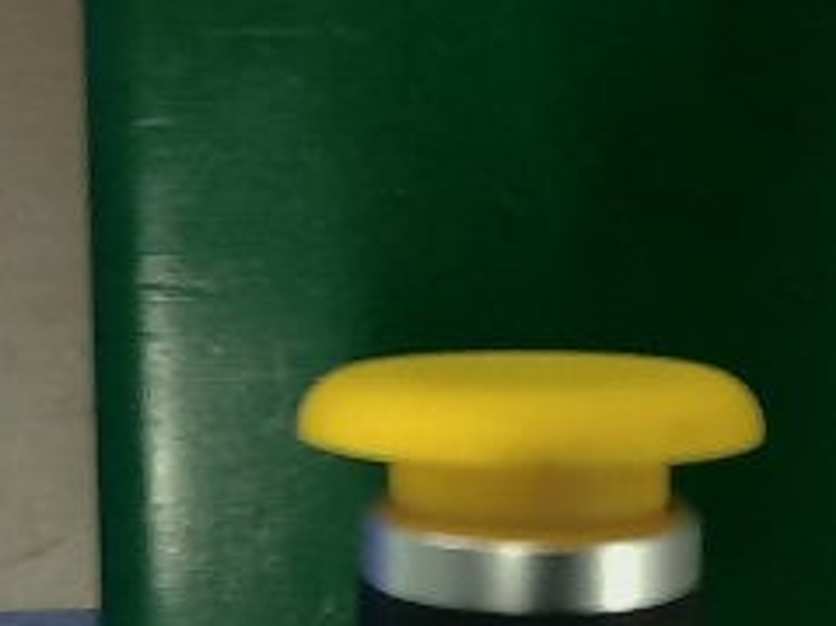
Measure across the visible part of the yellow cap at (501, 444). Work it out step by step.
Real size ≈ 4.2 cm
Edges: (309, 444), (757, 444)
Apparent size = 757 - 309 = 448 px
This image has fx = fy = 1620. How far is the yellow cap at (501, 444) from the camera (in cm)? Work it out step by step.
Depth = focal length · real size / apparent size = 1620 · 4.2 / 448 = 15.2 cm
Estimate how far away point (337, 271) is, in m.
0.288
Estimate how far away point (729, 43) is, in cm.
28.3
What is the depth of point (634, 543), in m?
0.136
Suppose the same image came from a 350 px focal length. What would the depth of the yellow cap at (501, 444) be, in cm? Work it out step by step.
Depth = focal length · real size / apparent size = 350 · 4.2 / 448 = 3.3 cm
